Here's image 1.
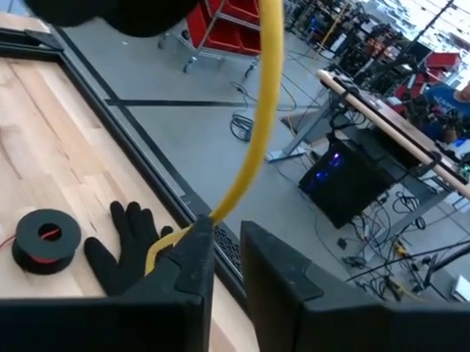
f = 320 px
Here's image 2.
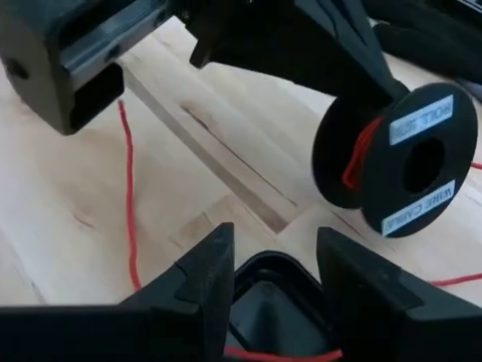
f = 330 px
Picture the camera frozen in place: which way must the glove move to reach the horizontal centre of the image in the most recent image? left
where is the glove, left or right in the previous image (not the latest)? left
